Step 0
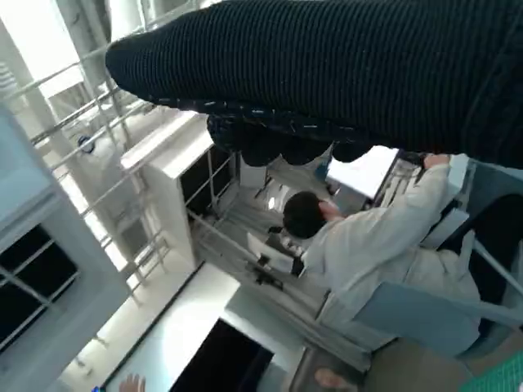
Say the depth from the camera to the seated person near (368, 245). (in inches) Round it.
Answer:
Estimated at 42 inches.
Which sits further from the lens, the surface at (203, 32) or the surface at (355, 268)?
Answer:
The farther one is the surface at (355, 268).
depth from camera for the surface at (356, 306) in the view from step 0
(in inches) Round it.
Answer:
44 inches from the camera.
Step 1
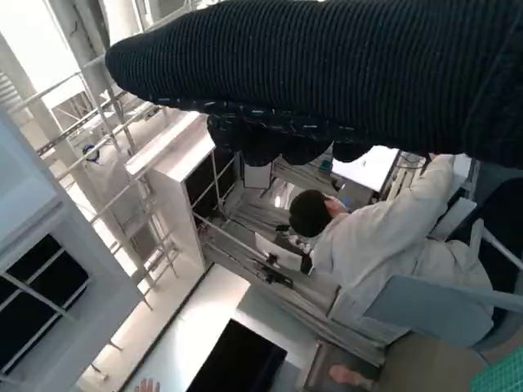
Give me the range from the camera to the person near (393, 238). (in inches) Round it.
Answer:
Depth: 42 inches.
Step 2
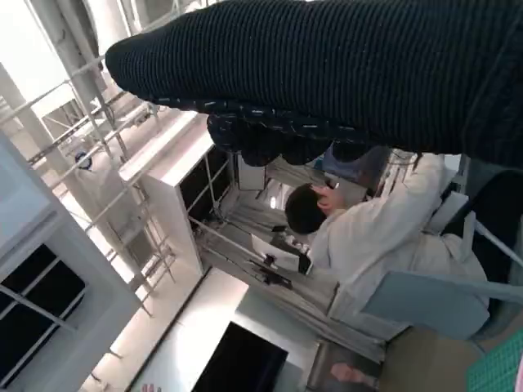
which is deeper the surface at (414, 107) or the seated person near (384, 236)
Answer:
I think the seated person near (384, 236).
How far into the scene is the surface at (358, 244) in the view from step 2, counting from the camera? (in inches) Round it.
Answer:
Somewhere near 44 inches.
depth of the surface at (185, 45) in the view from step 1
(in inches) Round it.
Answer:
Roughly 3 inches.
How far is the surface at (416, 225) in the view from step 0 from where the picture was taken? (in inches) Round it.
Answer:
I'd say 39 inches.
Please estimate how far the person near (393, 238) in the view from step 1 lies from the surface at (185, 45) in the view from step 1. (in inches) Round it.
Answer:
Roughly 44 inches in a straight line.
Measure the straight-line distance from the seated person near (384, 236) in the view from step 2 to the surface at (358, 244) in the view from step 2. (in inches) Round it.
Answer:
Just about 4 inches.
